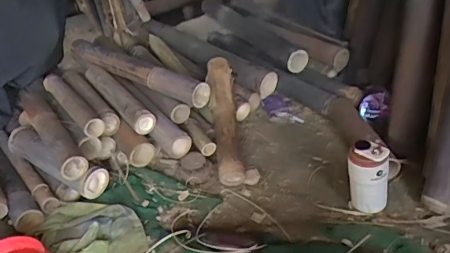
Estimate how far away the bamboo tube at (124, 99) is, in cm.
117.5
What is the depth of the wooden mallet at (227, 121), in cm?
112.6
